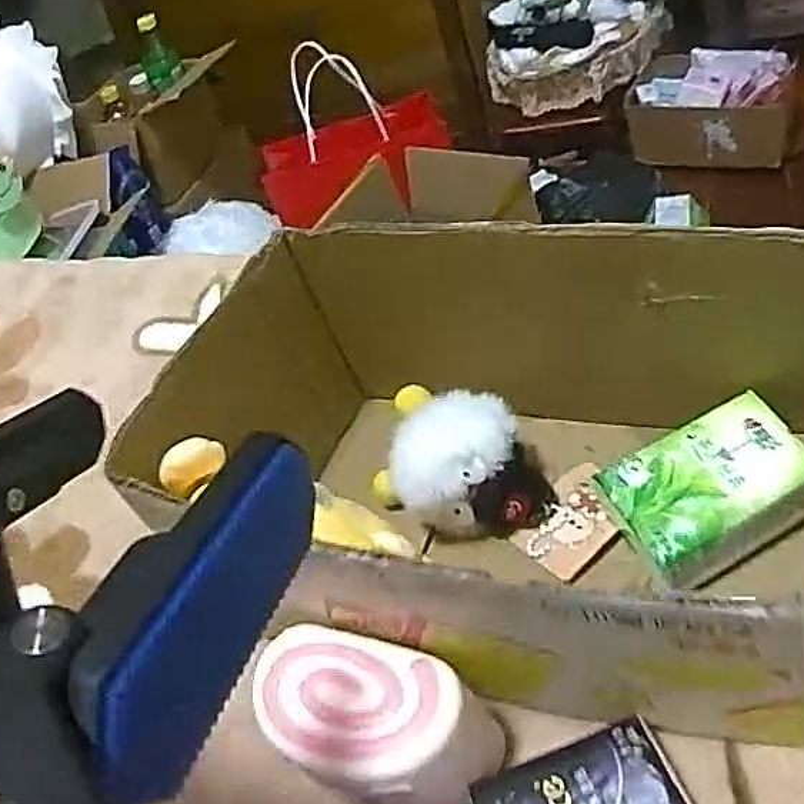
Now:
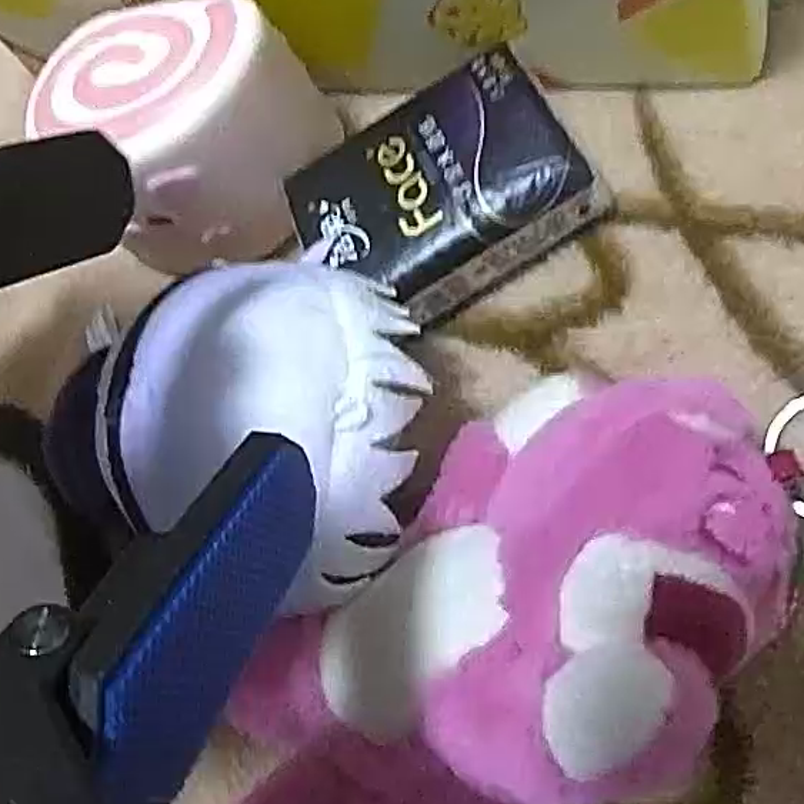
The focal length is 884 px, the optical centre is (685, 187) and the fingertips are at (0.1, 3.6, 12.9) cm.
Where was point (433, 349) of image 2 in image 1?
out of view
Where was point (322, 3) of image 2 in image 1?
[502, 670]
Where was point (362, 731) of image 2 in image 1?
out of view
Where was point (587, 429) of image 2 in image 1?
out of view
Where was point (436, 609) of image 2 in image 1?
out of view
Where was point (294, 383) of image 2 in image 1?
out of view
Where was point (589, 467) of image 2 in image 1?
out of view
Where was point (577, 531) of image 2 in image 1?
out of view
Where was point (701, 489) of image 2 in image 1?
out of view
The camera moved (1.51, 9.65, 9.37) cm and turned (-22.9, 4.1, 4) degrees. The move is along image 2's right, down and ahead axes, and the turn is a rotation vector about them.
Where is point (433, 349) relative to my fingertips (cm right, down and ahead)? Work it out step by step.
Same point in image 1: out of view, so can't triangulate
Depth by eye ≈ 18.5 cm
Right of the camera ≈ -5.5 cm
Down from the camera ≈ 3.5 cm
Offset = (right, down, depth) - fingertips = (-5.5, 3.5, 18.5) - (0.1, 3.6, 12.9) = (-5.6, -0.1, 5.6) cm
Would the fingertips close on that exact spot? no
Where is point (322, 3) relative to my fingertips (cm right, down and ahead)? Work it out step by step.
Same point in image 1: (502, 670)
Lens distortion: too large to triangulate
Depth by eye ≈ 19.7 cm
Right of the camera ≈ -8.7 cm
Down from the camera ≈ -4.4 cm
Offset = (right, down, depth) - fingertips = (-8.7, -4.4, 19.7) - (0.1, 3.6, 12.9) = (-8.8, -8.0, 6.8) cm
Would the fingertips close on that exact spot? no
